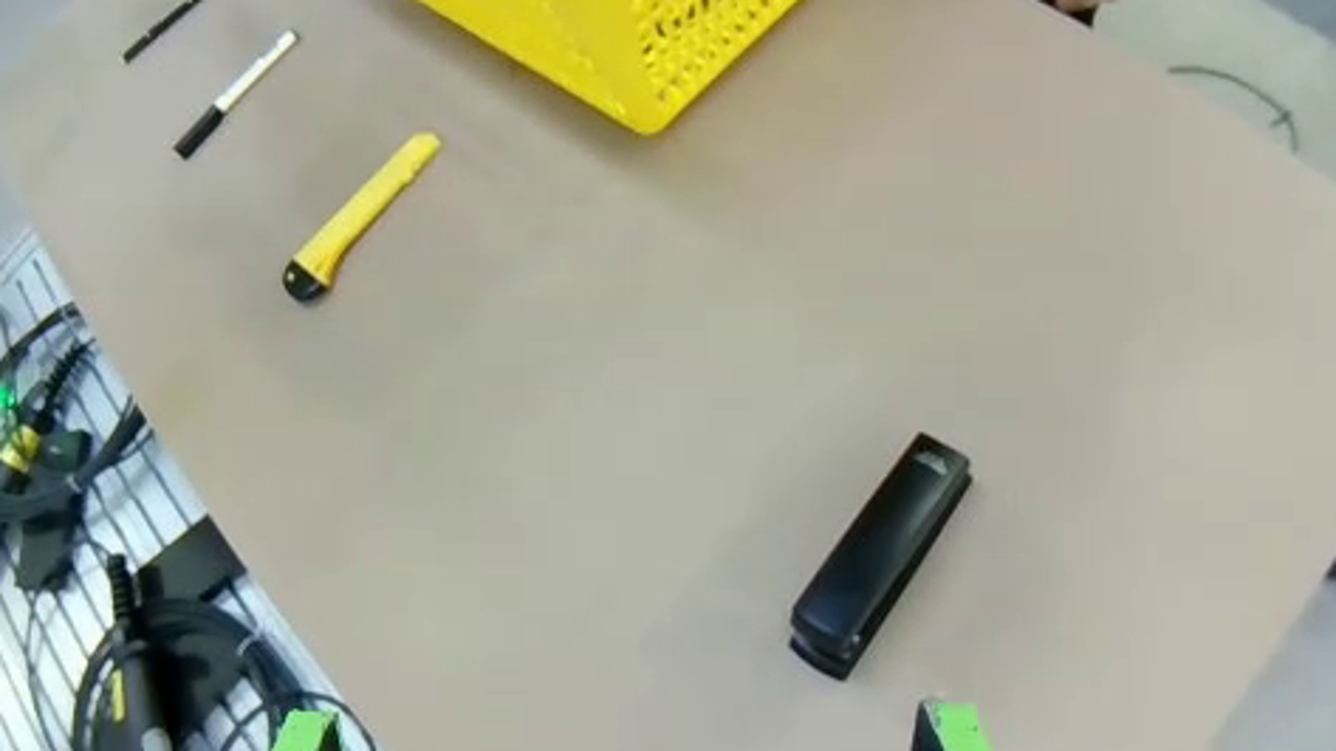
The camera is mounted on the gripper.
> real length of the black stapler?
Probably 11.5 cm.
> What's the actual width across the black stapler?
About 3.4 cm, judging by the image.
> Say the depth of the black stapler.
I'd estimate 43.8 cm.
